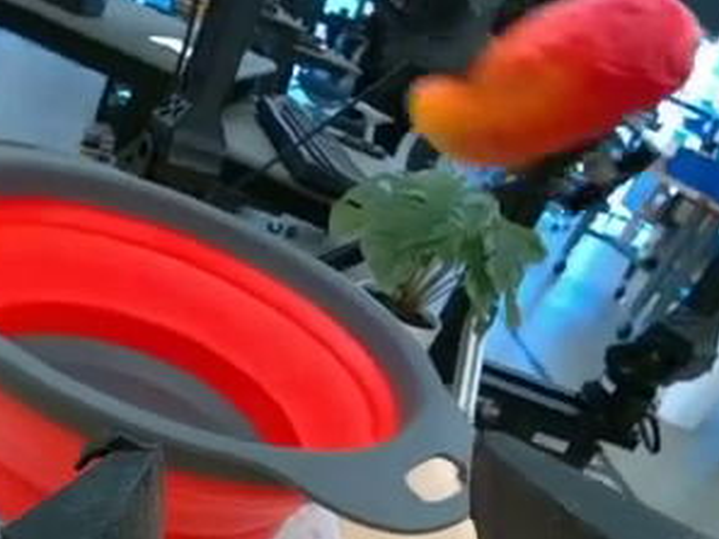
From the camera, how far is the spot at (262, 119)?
140 centimeters or so.
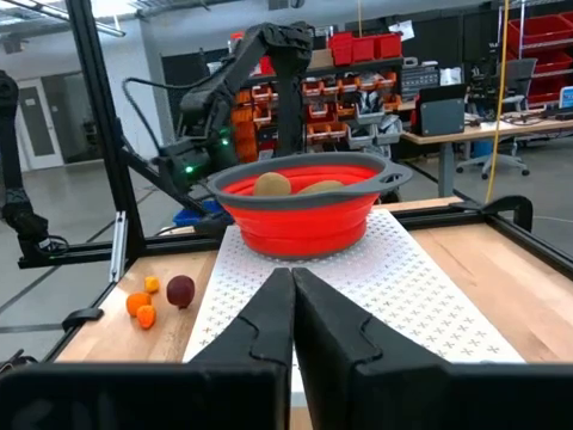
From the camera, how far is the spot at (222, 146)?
59 centimeters or so.
